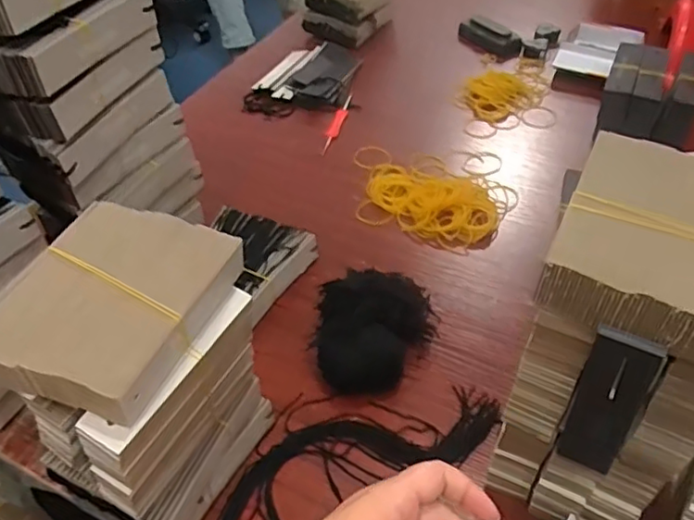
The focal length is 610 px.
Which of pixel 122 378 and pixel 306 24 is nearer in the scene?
pixel 122 378

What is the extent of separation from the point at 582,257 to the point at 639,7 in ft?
3.20

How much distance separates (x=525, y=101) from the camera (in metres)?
0.85

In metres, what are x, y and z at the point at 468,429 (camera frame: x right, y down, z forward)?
(0.101, 0.141, 0.509)

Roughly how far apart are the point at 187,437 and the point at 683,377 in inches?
11.77

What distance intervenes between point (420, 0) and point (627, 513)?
5.049 ft

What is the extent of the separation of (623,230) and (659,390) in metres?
0.09

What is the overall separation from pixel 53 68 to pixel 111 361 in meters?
0.24

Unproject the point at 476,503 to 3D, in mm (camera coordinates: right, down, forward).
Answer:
(74, 140, 351)

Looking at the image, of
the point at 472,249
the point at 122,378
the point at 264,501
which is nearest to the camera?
the point at 122,378

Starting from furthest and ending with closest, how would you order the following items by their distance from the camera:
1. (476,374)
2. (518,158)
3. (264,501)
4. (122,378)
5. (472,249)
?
(518,158)
(472,249)
(476,374)
(264,501)
(122,378)

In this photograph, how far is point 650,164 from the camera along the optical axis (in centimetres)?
36.2

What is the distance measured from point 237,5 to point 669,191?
210.6 cm

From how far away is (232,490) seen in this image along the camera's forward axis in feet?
1.60

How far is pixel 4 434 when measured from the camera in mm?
529

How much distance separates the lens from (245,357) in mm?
439

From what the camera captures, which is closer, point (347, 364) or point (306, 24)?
point (347, 364)

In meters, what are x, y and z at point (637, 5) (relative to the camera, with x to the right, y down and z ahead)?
(0.513, -0.451, 1.078)

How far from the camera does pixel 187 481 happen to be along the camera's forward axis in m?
0.43

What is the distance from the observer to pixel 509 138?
80.3 centimetres

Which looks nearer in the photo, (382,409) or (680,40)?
(382,409)

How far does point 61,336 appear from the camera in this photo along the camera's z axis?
33.2cm

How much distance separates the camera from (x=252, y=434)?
499 millimetres
